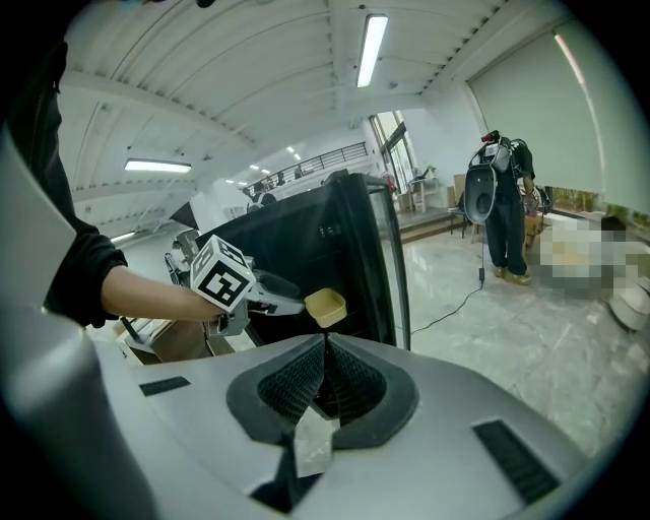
camera depth of the spot at pixel (x=198, y=188) (metres) ... 2.97
the spot at pixel (x=460, y=236) or the container @ (x=327, y=305) farther away ... spot at pixel (x=460, y=236)
3D dist the spot at pixel (x=198, y=188) to the spot at pixel (x=460, y=236) (metres) ... 5.70
the spot at pixel (x=441, y=135) depth from viewpoint (metres) ... 2.24
the spot at pixel (x=437, y=190) camera depth (metres) ... 2.99
nearest to cam (the spot at pixel (x=331, y=203)|the spot at pixel (x=412, y=319)) ... spot at pixel (x=331, y=203)
sensor-to-spot at pixel (x=464, y=229) distance (metres) ... 2.16
Distance (the spot at pixel (x=412, y=319), the container @ (x=327, y=305)) (metres) ... 0.97
